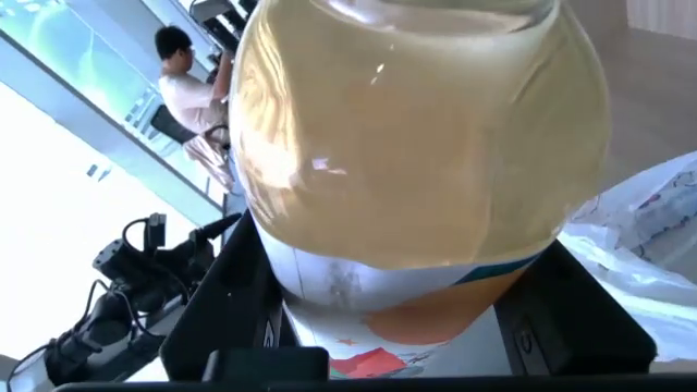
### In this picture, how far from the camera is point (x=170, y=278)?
507 mm

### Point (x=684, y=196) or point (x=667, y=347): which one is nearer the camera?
point (x=667, y=347)

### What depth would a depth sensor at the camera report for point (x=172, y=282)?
508 mm

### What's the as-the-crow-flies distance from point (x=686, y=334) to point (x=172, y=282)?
612 mm

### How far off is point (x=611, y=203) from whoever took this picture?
470 mm

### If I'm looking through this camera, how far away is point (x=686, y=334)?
350 mm

